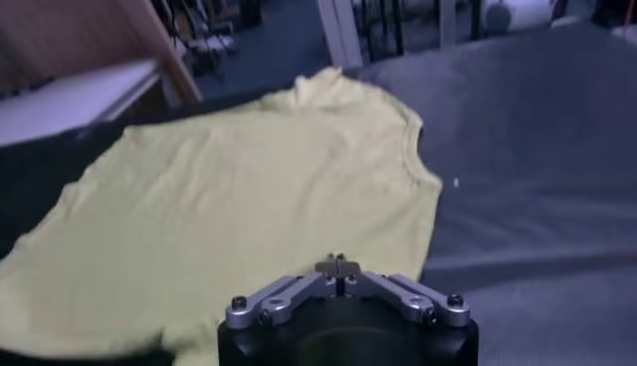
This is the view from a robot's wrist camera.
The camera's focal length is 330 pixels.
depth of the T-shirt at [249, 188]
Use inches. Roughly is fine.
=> 17 in
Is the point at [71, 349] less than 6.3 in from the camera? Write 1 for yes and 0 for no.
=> 0
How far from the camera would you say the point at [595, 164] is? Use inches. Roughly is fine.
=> 13 in
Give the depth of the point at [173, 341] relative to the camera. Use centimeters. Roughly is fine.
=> 29 cm
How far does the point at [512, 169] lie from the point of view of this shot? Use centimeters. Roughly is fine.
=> 35 cm
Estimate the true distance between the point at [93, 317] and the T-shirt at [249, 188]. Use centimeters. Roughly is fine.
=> 22 cm
